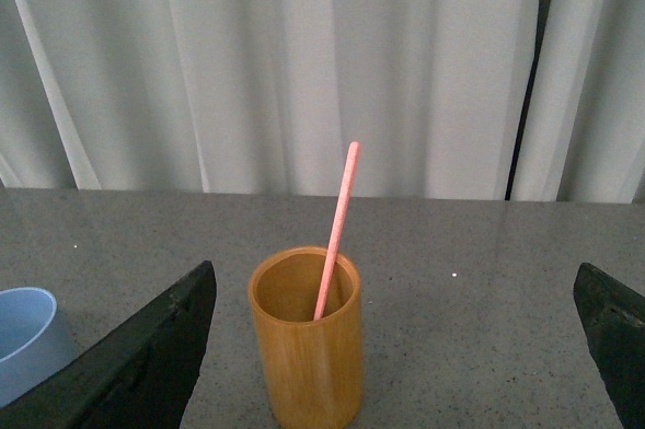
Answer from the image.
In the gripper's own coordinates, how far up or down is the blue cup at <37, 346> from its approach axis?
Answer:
Around 190 mm down, I think.
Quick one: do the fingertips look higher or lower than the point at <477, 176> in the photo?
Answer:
In the photo, the fingertips appear lower than the point at <477, 176>.
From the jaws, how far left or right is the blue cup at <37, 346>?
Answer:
Should be 232 mm to the left.
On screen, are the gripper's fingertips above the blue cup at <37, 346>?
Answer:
Yes.
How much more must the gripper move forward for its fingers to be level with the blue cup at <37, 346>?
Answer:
129 mm forward.
